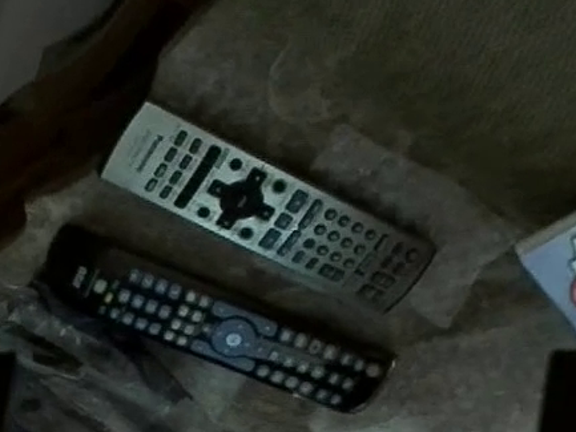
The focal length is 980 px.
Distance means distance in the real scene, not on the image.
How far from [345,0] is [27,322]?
0.895ft

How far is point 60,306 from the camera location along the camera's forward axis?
21.86 inches

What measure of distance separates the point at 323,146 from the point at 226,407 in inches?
7.54

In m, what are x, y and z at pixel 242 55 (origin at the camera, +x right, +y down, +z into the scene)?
(-0.025, -0.084, 0.521)

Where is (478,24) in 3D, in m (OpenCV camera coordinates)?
(0.068, -0.070, 0.384)

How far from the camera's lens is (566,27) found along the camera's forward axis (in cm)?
38.3

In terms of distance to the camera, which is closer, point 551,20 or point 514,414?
point 551,20

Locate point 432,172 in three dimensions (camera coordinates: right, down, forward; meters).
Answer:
(0.076, -0.023, 0.556)

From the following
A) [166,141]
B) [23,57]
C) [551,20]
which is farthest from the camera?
[23,57]

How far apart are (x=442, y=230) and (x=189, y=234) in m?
0.14

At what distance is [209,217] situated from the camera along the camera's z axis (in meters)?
0.53

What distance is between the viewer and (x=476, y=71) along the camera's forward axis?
15.65 inches

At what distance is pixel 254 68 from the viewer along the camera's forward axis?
524 millimetres

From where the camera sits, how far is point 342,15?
401 mm

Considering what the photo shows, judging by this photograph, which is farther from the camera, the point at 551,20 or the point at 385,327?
the point at 385,327

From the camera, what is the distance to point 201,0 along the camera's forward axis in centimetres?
55.8

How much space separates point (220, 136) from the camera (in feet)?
1.75

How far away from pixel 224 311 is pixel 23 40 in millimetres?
499

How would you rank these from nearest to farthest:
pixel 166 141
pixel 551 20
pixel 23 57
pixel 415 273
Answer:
pixel 551 20 → pixel 166 141 → pixel 415 273 → pixel 23 57

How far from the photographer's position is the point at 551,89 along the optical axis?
1.296 feet

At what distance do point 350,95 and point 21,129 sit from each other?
252 mm

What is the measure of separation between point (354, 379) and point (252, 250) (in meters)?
0.11

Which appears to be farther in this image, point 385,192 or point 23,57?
point 23,57
